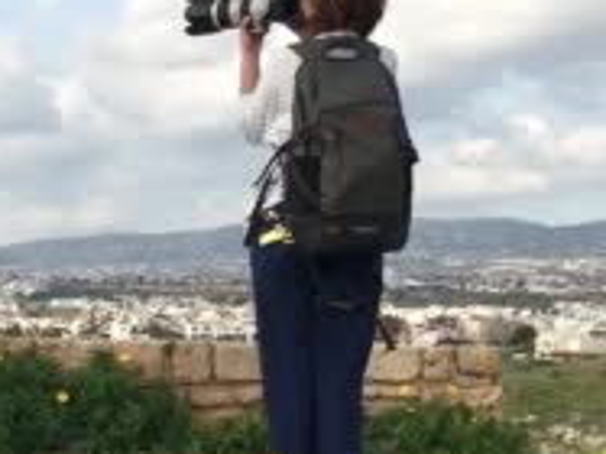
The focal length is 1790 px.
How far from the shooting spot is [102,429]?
28.3ft

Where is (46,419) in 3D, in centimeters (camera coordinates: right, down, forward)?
(-122, 93, 853)

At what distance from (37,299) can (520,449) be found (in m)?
11.1

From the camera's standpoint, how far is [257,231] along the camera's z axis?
5.70 metres

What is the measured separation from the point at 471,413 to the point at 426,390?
262mm

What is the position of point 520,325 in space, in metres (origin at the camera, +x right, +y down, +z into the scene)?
(2.47, 1.14, 21.29)

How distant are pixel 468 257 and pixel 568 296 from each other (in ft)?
31.8

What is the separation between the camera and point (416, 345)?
9647 mm

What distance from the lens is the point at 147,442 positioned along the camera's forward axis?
8.77m

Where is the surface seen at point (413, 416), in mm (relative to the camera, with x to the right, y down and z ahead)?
(549, 962, 9269)

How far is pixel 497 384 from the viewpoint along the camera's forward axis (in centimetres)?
955

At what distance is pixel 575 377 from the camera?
17.7m

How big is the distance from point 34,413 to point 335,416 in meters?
3.15

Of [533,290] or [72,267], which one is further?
[72,267]

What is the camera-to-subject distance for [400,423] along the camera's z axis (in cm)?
922

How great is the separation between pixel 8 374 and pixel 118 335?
109cm

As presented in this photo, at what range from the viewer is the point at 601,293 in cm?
2926

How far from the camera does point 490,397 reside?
9.50m

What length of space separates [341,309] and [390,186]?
1.52 ft
